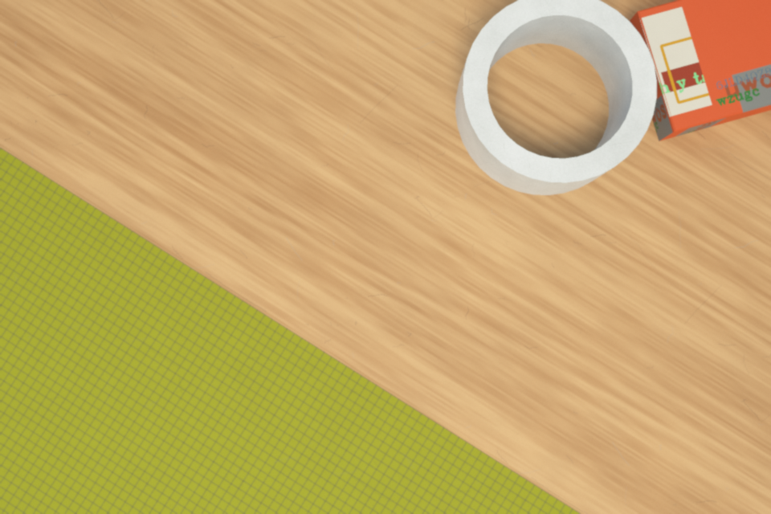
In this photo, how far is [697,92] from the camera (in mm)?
477

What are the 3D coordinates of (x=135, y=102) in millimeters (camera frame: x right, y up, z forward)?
(-144, 89, 504)

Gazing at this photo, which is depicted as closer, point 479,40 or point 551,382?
point 479,40

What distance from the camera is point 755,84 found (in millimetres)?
478

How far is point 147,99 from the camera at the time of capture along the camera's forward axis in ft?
1.655

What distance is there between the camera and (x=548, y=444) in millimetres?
492

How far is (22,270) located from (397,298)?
858 millimetres

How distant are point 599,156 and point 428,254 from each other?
0.110 m

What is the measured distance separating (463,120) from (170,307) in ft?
2.625

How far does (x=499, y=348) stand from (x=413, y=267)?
0.218 ft

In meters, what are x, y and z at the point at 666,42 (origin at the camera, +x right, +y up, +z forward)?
(0.153, 0.117, 0.479)

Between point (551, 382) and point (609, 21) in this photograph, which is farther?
point (551, 382)

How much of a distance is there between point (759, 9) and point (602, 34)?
0.305 feet

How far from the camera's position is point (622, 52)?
46.0 cm

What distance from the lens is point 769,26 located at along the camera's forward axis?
1.574 feet

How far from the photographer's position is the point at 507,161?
454 millimetres

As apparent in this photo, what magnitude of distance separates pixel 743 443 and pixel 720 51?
0.715 ft

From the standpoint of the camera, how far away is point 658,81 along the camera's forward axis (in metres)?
0.478

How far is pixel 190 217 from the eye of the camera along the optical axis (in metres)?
0.500

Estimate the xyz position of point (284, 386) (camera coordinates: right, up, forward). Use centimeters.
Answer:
(-13.6, -17.5, 118.4)
